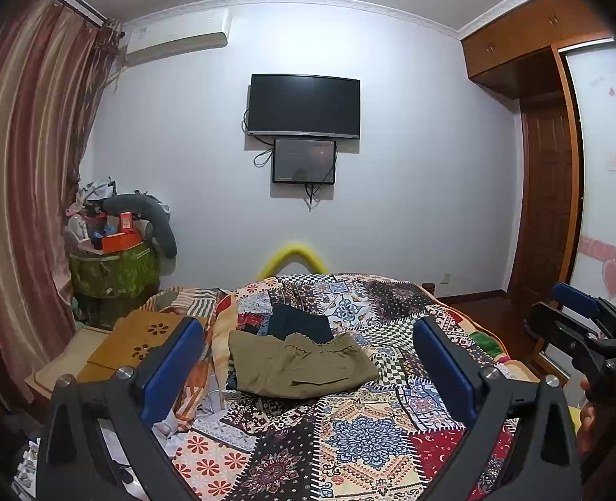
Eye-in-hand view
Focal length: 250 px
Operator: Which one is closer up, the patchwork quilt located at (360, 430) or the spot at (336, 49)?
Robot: the patchwork quilt located at (360, 430)
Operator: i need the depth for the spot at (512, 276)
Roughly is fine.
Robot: about 6 feet
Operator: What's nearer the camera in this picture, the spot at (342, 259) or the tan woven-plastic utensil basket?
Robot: not in view
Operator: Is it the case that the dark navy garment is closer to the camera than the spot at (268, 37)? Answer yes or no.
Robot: yes
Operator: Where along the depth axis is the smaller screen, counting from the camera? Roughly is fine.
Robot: about 5 feet
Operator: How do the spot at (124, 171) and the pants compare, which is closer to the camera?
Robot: the pants
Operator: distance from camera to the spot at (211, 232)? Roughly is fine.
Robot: about 5 feet
